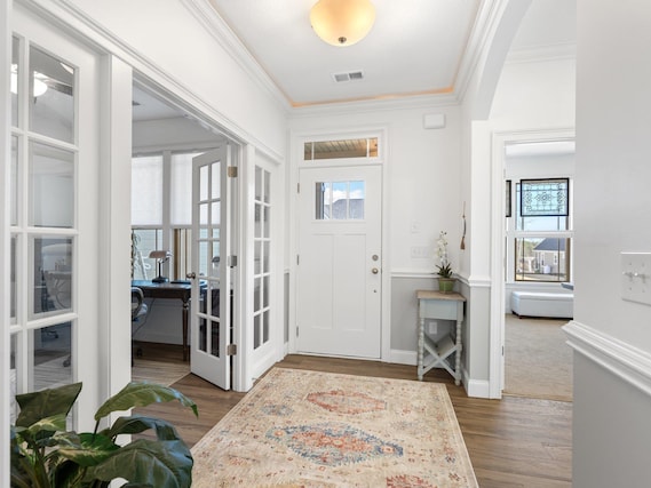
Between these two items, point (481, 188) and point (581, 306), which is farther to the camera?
point (481, 188)

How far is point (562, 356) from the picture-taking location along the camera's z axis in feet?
12.5

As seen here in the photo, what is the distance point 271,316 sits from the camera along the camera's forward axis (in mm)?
3469

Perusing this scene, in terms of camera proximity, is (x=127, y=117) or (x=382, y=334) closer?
(x=127, y=117)

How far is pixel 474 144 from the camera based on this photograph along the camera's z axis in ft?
9.09

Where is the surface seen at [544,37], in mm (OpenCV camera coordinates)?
(1567, -1485, 2442)

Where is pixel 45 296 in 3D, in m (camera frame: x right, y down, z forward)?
(-1.07, 0.20, 1.32)

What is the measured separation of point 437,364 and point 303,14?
2921 mm

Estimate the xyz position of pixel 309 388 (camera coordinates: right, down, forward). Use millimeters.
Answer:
(-135, 1206, 2865)

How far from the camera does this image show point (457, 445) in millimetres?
2063

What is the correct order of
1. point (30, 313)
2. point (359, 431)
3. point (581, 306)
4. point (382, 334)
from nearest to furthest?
1. point (581, 306)
2. point (30, 313)
3. point (359, 431)
4. point (382, 334)

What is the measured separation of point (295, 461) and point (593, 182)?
75.0 inches

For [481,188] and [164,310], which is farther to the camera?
[164,310]

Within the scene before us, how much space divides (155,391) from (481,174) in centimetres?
265

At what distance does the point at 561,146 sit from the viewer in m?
5.73

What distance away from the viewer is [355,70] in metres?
2.92

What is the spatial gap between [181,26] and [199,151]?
231 centimetres

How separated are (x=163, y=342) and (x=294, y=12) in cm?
377

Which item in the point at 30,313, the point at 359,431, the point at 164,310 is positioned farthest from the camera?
the point at 164,310

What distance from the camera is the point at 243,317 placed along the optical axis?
2850 mm

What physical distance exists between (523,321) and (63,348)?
6124 mm

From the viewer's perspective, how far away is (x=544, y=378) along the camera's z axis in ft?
10.3

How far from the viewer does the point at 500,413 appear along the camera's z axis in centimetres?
249
